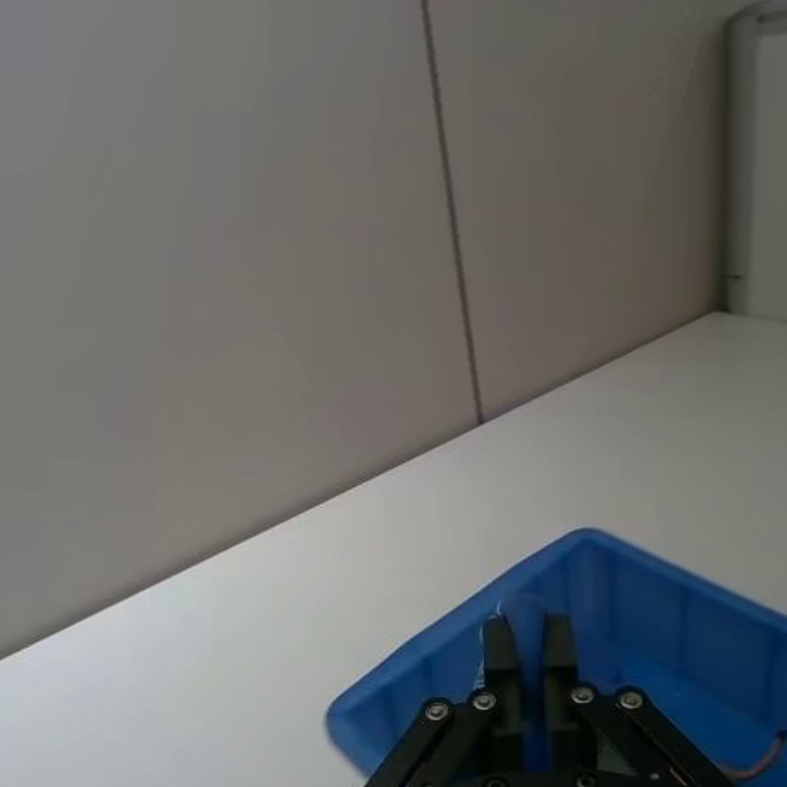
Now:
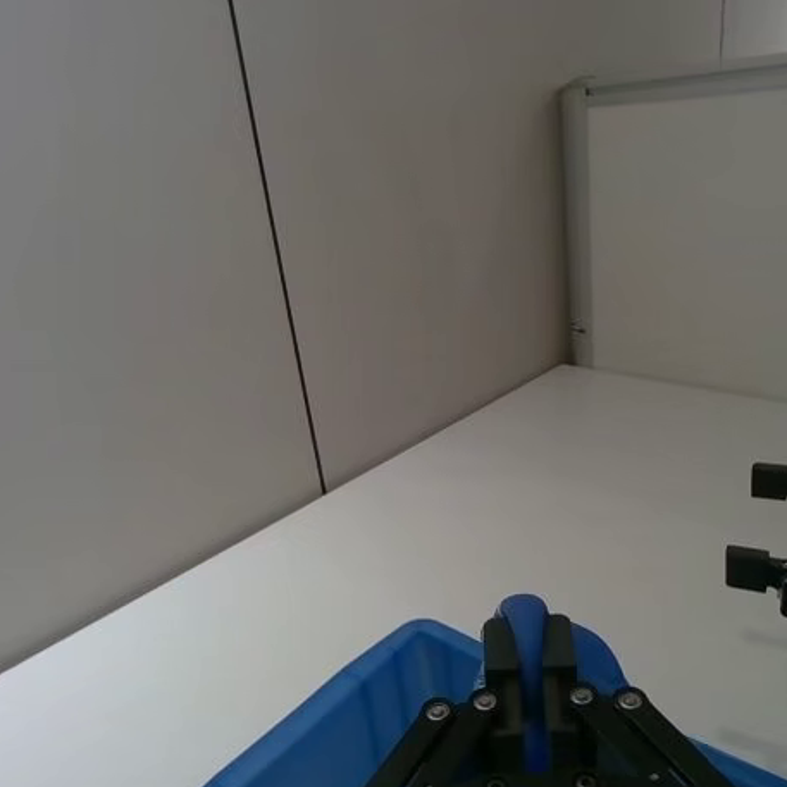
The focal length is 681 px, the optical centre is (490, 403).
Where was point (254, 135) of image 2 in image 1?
[430, 75]
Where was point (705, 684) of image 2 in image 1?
out of view
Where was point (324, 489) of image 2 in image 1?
[481, 419]
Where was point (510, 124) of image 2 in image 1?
[675, 59]
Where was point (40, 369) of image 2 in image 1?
[249, 291]
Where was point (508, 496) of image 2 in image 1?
[661, 433]
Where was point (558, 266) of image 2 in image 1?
[717, 208]
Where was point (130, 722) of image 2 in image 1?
[322, 601]
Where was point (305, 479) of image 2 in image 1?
[464, 408]
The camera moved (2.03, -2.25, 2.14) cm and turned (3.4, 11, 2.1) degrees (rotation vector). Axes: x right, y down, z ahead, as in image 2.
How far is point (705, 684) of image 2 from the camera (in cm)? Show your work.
Match in image 1: out of view, so can't triangulate
Depth by eye ≈ 39.3 cm
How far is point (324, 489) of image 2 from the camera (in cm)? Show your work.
Match in image 1: (481, 419)
Lens distortion: small
Without the rotation = (481, 419) rotated by (-3.4, -11, -2.1) degrees = (349, 463)
Disparity in y = 463 - 489 = -26 px
Pixels from centre = 463 - 403 = 60 px
Depth = (focal length * move down - pixels from centre * move ahead) / disparity = (681 * (-2.25) - 60 * 2.14) / (-26) = (-1532.25 - 128.4) / (-26) = -1660.65 / (-26) = 63.9 cm
